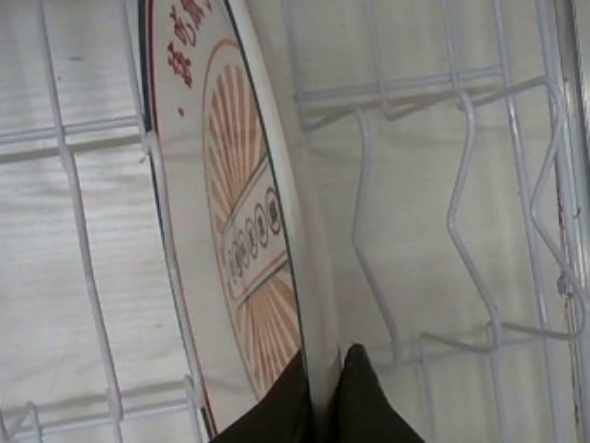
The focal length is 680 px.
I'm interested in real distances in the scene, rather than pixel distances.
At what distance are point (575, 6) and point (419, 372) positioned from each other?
171 mm

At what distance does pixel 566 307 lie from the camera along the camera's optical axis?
0.287 metres

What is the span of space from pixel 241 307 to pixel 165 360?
0.100m

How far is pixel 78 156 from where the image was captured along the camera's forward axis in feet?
0.942

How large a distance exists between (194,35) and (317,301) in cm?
10.0

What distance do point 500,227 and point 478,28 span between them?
8.4cm

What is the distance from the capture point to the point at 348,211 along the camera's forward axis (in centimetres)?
28.7

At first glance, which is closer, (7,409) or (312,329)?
(312,329)

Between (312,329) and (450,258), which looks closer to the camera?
(312,329)

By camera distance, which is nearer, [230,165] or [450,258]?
[230,165]

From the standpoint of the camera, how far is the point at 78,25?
0.287 meters

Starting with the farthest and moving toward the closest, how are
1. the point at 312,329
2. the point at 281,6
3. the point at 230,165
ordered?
the point at 281,6 → the point at 230,165 → the point at 312,329

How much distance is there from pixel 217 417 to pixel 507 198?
0.152m

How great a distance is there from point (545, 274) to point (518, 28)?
106 mm

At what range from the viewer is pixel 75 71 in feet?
0.941

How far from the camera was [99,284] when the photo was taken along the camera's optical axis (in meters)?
0.287

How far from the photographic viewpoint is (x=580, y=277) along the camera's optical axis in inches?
11.31

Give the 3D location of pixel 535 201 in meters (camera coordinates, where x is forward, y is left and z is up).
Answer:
(0.288, -0.104, 0.009)

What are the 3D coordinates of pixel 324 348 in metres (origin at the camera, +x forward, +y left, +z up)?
(0.117, -0.005, -0.022)

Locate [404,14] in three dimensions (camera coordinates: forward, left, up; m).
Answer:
(0.287, -0.046, 0.085)

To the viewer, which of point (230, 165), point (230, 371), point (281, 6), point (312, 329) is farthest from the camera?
point (281, 6)

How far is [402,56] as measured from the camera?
28.7 centimetres

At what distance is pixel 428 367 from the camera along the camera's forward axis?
0.288 metres
